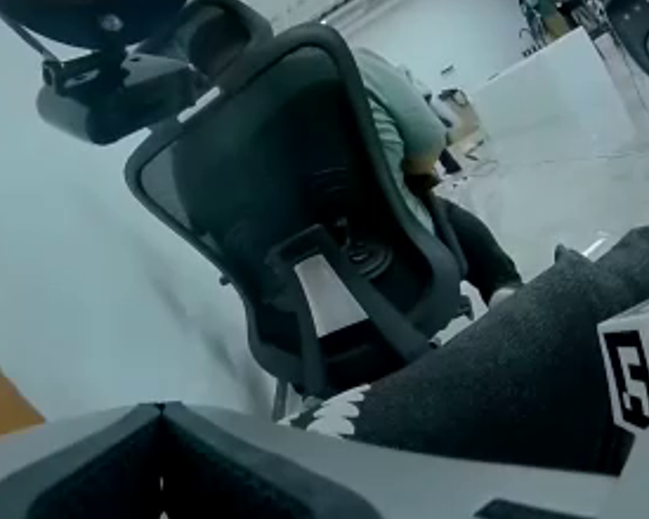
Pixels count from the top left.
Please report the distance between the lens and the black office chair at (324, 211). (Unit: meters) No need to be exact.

Around 0.77 meters.

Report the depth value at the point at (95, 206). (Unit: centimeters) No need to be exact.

Around 78 centimeters.

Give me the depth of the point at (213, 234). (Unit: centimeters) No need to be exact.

Around 79 centimeters.

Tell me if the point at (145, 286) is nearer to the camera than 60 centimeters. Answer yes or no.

No.

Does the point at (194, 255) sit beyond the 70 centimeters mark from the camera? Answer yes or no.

Yes.

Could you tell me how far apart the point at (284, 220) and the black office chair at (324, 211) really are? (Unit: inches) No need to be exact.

Around 3 inches.

